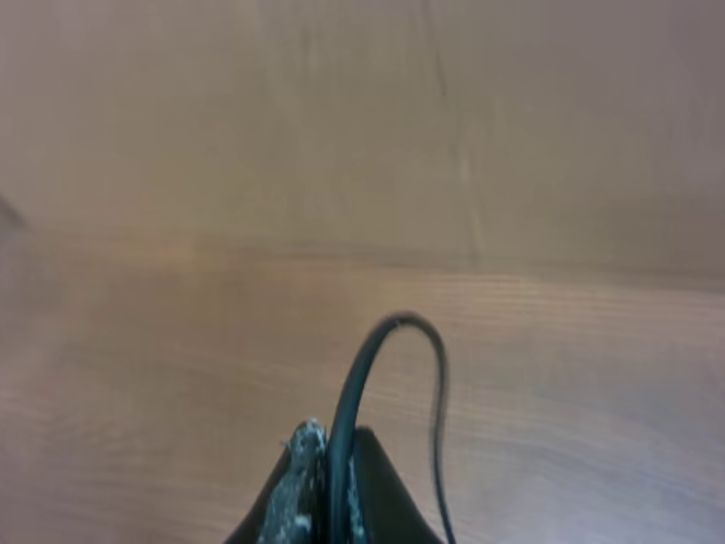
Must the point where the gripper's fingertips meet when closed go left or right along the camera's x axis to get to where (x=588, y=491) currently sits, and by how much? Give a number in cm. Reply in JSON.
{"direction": "right", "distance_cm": 14.9}

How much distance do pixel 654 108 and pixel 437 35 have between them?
141mm

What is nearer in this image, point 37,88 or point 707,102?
point 707,102

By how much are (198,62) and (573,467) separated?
0.43 meters

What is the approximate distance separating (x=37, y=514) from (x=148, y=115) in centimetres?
39.6

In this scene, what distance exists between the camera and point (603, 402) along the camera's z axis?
13.98 inches

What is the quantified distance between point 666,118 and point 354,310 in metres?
0.30

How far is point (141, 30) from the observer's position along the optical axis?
40.9cm

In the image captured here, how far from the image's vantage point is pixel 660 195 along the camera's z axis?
343mm

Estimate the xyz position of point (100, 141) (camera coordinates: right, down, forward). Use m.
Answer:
(-0.306, -0.152, 0.557)

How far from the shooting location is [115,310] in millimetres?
619

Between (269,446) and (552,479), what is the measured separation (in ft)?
0.73

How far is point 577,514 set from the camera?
0.31 metres

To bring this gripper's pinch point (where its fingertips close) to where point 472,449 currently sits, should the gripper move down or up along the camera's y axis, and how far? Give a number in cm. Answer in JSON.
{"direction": "down", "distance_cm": 9.6}

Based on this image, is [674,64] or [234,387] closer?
[674,64]

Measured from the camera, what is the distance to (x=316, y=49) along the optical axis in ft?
1.18

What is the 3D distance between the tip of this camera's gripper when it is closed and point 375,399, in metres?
0.33

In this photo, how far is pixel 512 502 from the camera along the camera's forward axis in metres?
0.33

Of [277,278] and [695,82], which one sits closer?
[695,82]

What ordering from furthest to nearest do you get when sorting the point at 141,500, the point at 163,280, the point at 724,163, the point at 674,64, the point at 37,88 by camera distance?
the point at 163,280, the point at 37,88, the point at 141,500, the point at 724,163, the point at 674,64

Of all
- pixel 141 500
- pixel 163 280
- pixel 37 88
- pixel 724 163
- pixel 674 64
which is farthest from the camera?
pixel 163 280

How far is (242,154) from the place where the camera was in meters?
0.48

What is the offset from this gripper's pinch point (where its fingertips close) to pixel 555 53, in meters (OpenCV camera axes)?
(0.120, -0.167, 0.205)

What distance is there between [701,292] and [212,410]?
42.9 cm

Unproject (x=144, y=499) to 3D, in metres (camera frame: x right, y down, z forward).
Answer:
(-0.191, 0.198, 0.419)

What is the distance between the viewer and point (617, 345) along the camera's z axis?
1.249 ft

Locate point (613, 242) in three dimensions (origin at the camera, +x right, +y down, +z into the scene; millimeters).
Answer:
(195, -23, 387)
